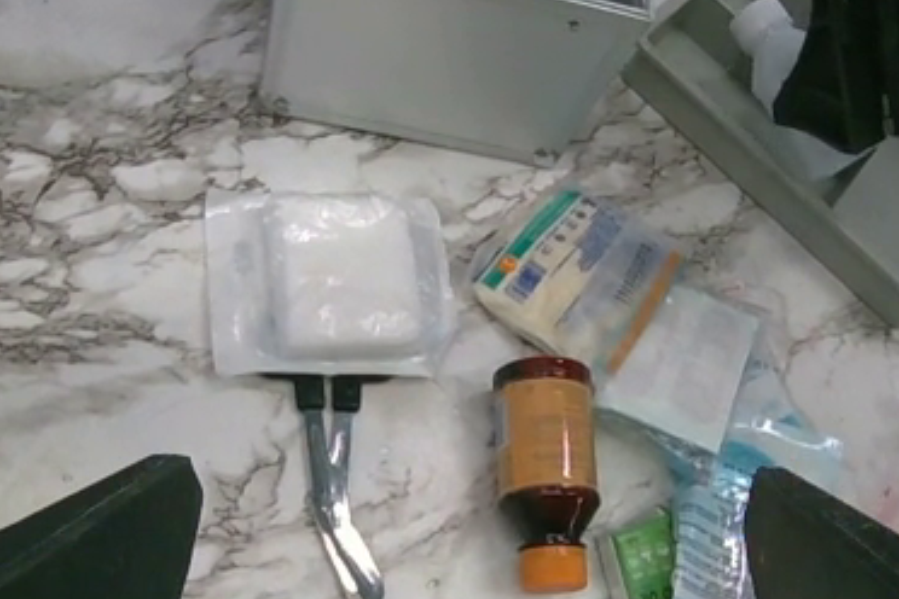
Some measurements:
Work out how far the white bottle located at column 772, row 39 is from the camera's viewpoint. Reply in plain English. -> From where the picture was taken, the white bottle located at column 772, row 39 is about 52.0 cm away.
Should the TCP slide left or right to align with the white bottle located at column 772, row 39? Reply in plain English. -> Relative to my fingers, the white bottle located at column 772, row 39 is on my right.
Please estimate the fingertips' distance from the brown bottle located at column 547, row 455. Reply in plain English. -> Straight-line range from the fingertips to the brown bottle located at column 547, row 455: 25.4 cm.
